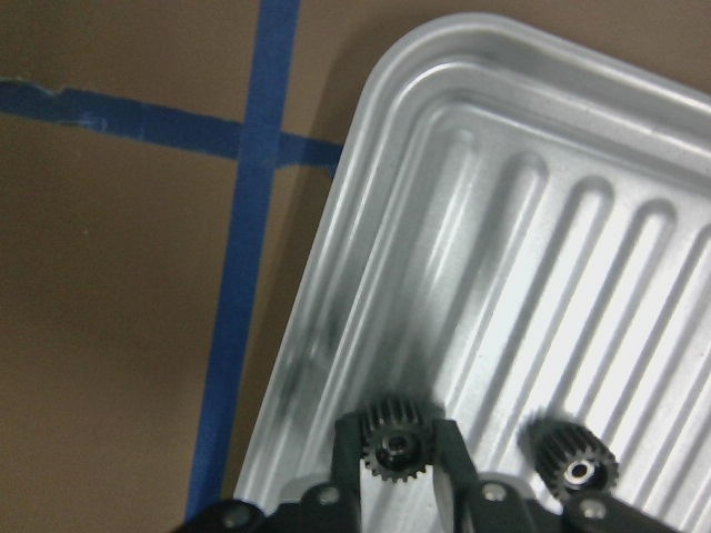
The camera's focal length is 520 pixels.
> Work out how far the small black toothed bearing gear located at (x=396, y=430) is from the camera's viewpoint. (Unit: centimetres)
Roughly 14.2 cm from the viewpoint.
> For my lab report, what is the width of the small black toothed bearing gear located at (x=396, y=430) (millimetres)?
19 mm wide.
